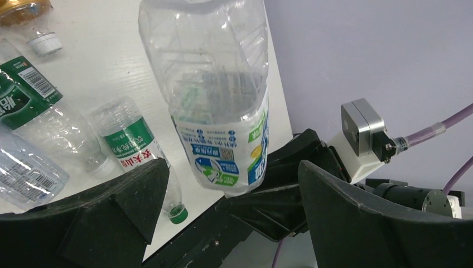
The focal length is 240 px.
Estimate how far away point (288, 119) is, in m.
0.801
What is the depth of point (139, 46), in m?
0.413
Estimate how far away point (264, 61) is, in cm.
15.3
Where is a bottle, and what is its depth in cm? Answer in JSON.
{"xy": [204, 36], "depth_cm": 12.7}
